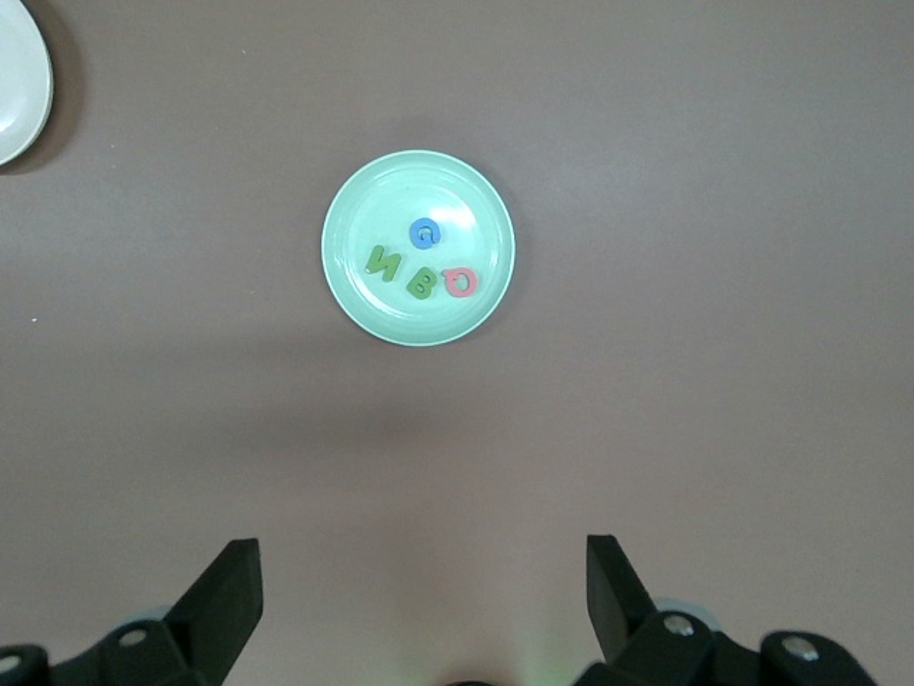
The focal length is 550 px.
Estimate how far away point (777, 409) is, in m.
0.612
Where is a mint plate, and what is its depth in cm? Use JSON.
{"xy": [370, 213], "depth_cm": 58.1}
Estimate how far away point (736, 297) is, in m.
0.591
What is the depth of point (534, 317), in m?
0.600
